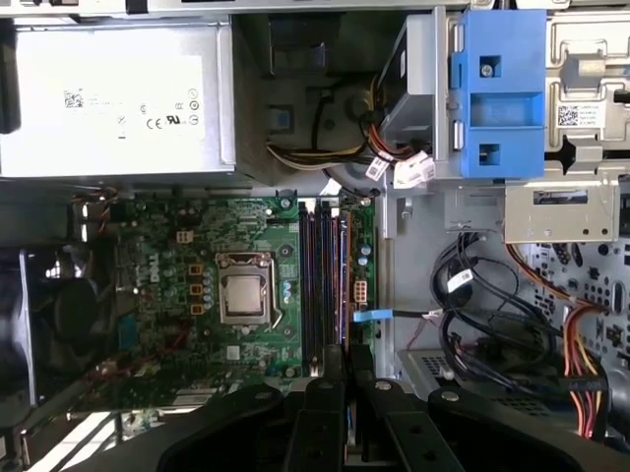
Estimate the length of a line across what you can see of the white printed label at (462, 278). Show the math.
Physical size: about 2.4 cm
Edges: (447, 287), (472, 273)
Apparent size = sqrt((472 - 447)^2 + (287 - 273)^2) = 29 px
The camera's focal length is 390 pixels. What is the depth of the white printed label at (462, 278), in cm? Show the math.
Depth = focal length * physical size / apparent size = 390 * 2.4 / 29 = 32.3 cm
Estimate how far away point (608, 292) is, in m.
0.266
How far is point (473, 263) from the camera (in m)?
0.364
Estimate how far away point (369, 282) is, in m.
0.356
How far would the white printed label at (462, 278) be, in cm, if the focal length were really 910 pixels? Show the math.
Depth = focal length * physical size / apparent size = 910 * 2.4 / 29 = 75.3 cm
